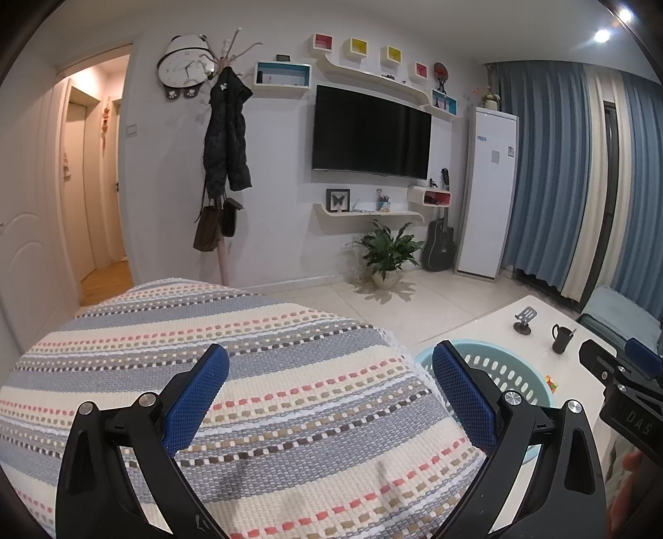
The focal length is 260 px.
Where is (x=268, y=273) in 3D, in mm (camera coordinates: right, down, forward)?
(-476, -5, 1901)

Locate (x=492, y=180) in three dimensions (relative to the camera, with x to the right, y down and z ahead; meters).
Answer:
(1.560, -0.912, 1.987)

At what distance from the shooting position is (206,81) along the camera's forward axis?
115.7 cm

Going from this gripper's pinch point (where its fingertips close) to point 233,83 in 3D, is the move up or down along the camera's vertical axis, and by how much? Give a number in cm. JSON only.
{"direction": "up", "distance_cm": 101.7}

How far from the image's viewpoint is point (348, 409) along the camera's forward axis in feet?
0.72

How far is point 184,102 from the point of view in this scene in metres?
1.16

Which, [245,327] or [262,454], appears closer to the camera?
[262,454]

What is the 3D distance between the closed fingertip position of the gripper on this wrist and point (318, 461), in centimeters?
12.4

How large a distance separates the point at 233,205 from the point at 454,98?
2406mm

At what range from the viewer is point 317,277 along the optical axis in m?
2.08

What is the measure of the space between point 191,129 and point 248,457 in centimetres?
174.9

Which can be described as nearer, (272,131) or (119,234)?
(272,131)

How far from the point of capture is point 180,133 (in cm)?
123.7

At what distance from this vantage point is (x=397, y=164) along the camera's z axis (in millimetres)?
1932

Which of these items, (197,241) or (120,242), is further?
(120,242)

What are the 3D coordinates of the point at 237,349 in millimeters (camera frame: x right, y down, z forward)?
(-113, 89, 282)

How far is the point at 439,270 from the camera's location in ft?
8.24

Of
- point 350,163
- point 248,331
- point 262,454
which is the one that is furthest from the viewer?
point 350,163

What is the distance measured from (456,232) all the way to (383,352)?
267.1cm

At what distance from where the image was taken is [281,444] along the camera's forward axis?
0.18 metres

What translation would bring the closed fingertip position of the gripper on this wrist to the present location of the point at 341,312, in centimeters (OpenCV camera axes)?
(6.7, 22.8, 161.6)

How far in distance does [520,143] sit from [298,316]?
2942mm

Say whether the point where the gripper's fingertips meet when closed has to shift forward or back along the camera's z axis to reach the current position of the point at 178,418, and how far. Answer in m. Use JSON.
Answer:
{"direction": "back", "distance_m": 0.069}

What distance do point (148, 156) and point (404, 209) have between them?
2.10 m

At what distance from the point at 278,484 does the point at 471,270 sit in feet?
8.92

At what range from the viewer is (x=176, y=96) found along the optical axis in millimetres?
1114

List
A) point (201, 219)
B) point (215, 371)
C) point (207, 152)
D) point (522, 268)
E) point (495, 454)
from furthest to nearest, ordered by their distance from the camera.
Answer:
point (522, 268)
point (201, 219)
point (207, 152)
point (215, 371)
point (495, 454)
